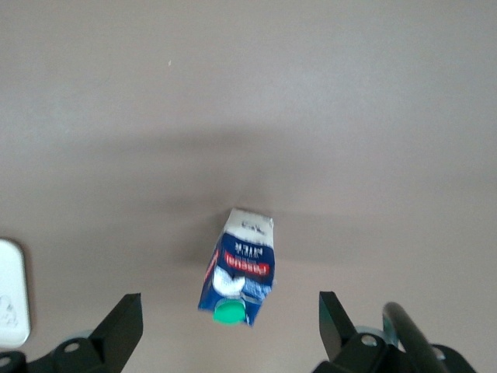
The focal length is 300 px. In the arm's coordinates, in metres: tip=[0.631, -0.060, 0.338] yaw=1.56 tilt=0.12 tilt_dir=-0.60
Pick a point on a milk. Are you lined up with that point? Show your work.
Milk: pixel (240, 268)
Going straight down, the gripper lands at: (256, 178)
Error right in the image ~ -0.012 m
Error up in the image ~ -0.074 m
Image right, in the arm's axes = (cos(yaw), sin(yaw)) = (cos(1.56), sin(1.56)) = (0.011, 1.000)
Image up, in the arm's axes = (-sin(yaw), cos(yaw)) = (-1.000, 0.011)
Move = error right * image right + error up * image up = -0.012 * (0.011, 1.000) + (-0.074) * (-1.000, 0.011) = (0.074, -0.013) m
New position = tip + move = (0.631, -0.060) + (0.074, -0.013) = (0.705, -0.073) m
Distance to move = sqrt(0.074**2 + (-0.013)**2) = 0.075 m
Lined up (within 0.02 m)? 0.075 >= 0.02, so no
